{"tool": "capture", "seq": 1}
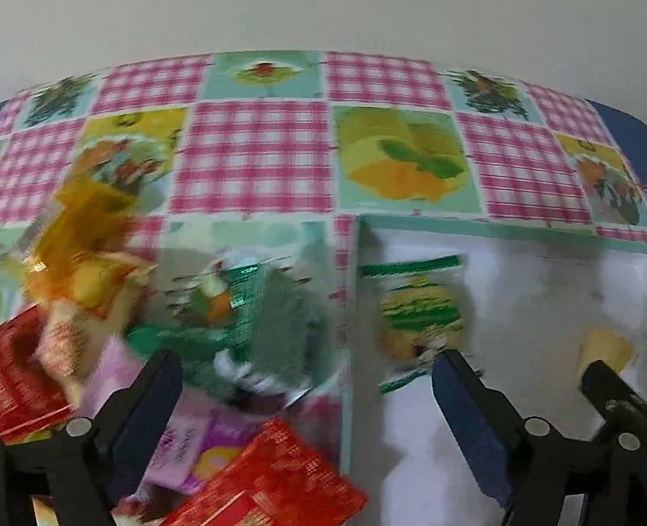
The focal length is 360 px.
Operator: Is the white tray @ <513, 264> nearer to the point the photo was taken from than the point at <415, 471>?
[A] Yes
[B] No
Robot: [B] No
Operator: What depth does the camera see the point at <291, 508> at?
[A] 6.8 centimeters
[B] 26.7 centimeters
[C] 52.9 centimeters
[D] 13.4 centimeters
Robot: [D] 13.4 centimeters
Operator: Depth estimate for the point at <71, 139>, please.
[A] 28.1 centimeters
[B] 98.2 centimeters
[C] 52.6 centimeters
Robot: [A] 28.1 centimeters
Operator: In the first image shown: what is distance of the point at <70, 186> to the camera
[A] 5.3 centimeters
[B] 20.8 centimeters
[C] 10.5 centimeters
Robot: [B] 20.8 centimeters
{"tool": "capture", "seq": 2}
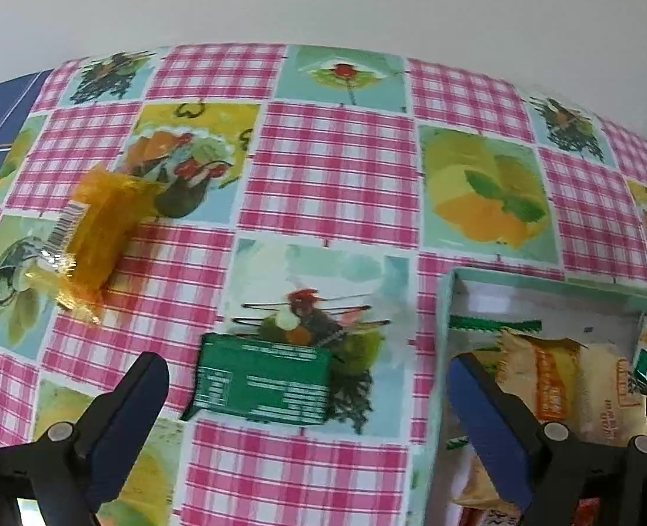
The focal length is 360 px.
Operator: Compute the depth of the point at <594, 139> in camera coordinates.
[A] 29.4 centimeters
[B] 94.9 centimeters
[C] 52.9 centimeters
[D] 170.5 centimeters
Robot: [A] 29.4 centimeters
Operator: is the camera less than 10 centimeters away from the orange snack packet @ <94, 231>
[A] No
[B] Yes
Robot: [A] No
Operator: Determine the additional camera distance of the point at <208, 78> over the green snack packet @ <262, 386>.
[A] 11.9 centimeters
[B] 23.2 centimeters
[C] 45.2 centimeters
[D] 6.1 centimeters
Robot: [A] 11.9 centimeters
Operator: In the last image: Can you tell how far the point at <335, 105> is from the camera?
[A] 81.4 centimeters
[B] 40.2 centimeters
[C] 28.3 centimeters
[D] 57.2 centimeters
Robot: [C] 28.3 centimeters
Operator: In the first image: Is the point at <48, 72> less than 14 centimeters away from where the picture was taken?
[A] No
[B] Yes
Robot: [A] No
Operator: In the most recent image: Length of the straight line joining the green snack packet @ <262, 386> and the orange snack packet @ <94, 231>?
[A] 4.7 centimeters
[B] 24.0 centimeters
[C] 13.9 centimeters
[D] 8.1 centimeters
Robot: [C] 13.9 centimeters
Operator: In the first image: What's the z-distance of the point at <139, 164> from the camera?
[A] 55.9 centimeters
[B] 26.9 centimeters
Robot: [B] 26.9 centimeters
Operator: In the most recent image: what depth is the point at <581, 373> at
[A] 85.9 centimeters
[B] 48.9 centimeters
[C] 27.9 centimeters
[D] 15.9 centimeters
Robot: [D] 15.9 centimeters
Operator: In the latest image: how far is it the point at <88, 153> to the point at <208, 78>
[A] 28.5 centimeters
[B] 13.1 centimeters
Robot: [B] 13.1 centimeters
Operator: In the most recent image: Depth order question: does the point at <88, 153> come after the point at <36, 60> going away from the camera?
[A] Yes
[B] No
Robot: [B] No
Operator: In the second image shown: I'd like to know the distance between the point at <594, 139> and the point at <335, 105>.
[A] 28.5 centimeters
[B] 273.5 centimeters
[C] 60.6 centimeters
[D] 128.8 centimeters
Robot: [A] 28.5 centimeters
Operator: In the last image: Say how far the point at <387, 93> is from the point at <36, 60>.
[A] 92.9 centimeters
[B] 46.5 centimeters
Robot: [B] 46.5 centimeters
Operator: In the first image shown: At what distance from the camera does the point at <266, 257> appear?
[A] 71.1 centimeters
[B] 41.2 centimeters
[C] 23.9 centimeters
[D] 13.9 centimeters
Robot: [C] 23.9 centimeters
